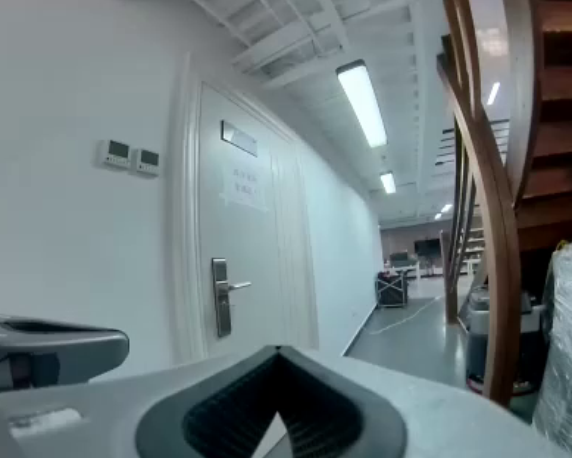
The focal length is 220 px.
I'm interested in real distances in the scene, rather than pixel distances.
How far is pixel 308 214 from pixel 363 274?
6.519 feet

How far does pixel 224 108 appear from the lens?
104.0 centimetres

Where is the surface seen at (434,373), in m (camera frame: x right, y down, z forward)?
(1.273, 1.219, 1.495)

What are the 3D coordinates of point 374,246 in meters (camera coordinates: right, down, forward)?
(1.681, 0.333, 4.078)

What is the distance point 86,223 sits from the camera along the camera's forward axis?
1.562 ft

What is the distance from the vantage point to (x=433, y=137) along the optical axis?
7.317 feet

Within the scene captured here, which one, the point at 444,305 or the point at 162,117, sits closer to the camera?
the point at 162,117

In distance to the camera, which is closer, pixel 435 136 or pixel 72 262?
pixel 72 262

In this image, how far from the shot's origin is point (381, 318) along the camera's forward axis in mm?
3146

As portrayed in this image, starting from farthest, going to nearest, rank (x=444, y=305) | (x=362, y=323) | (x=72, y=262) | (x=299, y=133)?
(x=444, y=305) > (x=362, y=323) > (x=299, y=133) > (x=72, y=262)

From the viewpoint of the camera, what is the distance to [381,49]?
1305 mm

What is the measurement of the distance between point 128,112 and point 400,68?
6.373 ft

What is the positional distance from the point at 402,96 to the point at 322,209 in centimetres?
136.3

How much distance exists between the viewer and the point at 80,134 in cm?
46.7

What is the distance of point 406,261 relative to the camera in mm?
3908

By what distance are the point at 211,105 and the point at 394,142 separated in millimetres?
2583

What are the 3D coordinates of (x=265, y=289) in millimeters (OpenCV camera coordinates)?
(-106, 313, 1125)

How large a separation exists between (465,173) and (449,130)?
142.5 centimetres

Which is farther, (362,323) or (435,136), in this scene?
(362,323)

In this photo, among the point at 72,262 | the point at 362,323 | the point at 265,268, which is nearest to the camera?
the point at 72,262

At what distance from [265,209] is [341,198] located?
164.3 centimetres

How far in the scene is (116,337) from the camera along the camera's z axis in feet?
0.416

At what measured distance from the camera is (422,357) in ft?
5.936
